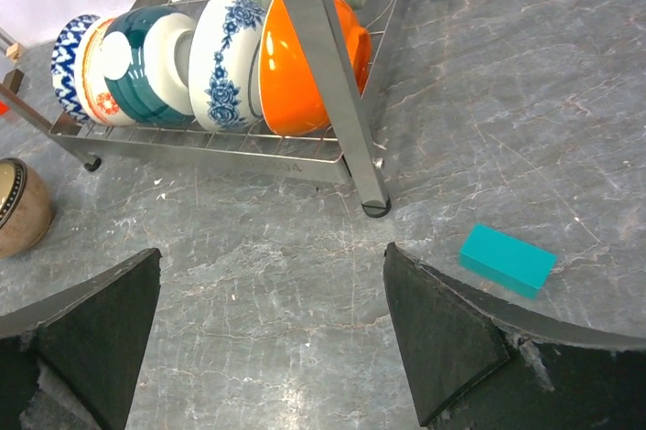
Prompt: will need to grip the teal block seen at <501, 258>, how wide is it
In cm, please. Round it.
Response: Approximately 3 centimeters.

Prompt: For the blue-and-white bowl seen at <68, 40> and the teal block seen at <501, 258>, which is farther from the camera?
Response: The blue-and-white bowl.

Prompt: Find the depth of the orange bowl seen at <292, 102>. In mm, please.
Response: Approximately 279 millimeters.

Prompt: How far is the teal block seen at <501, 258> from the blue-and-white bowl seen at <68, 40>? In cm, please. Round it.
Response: Approximately 42 centimeters.

